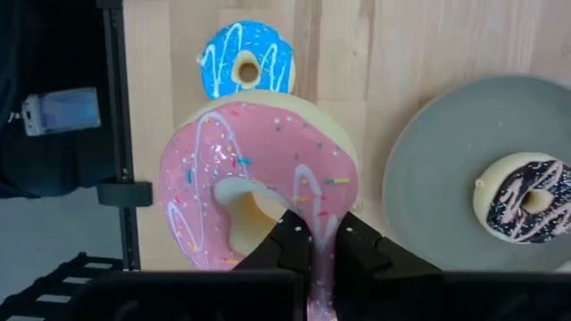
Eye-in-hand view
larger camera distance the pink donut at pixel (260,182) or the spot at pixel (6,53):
the spot at pixel (6,53)
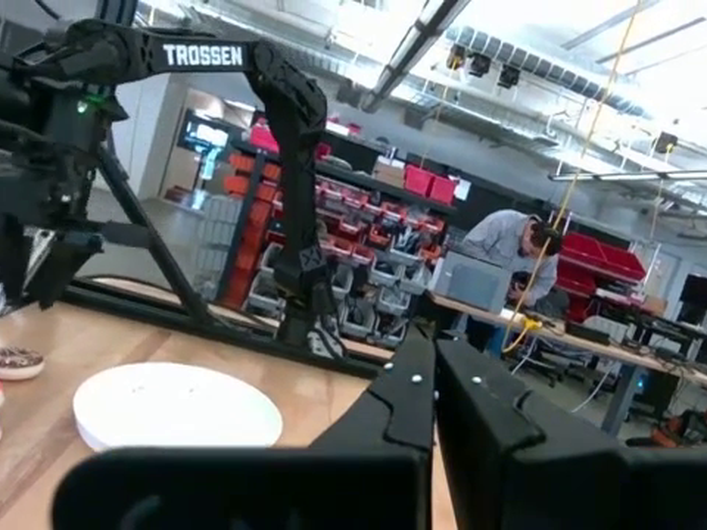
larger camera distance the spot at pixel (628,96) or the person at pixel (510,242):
the spot at pixel (628,96)
